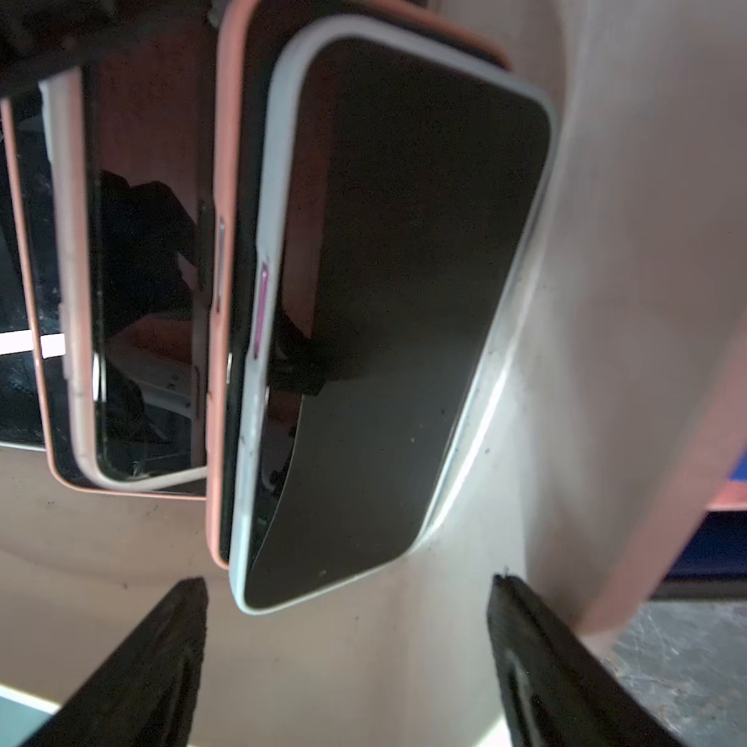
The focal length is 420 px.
To center the gripper on the white-cased phone at x=399, y=310, go left or right? Tell me briefly.

In this image, the white-cased phone at x=399, y=310 sits on the gripper's right.

Compute the depth of the white-cased phone at x=399, y=310 in camera coordinates. Tell me briefly.

From the lens, the white-cased phone at x=399, y=310 is about 0.119 metres away.

